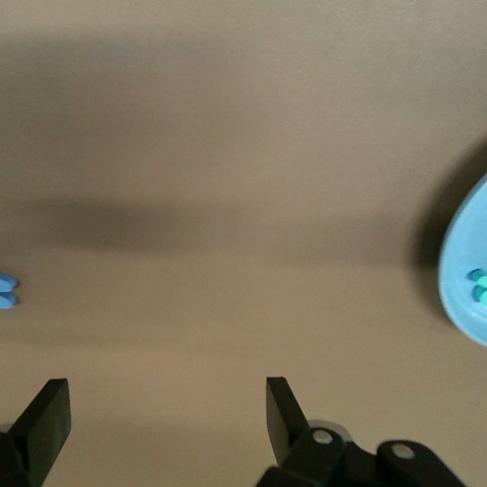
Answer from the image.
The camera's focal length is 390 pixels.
sideways offset the blue plate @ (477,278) vs gripper
I need it in metres. Roughly is fine. right by 0.22 m
In the wrist camera image, does the gripper need to move up or down to point straight at the blue plate? up
How far in front of the end effector tip, along its axis, is the blue plate, in metres? Roughly is fine. 0.12 m
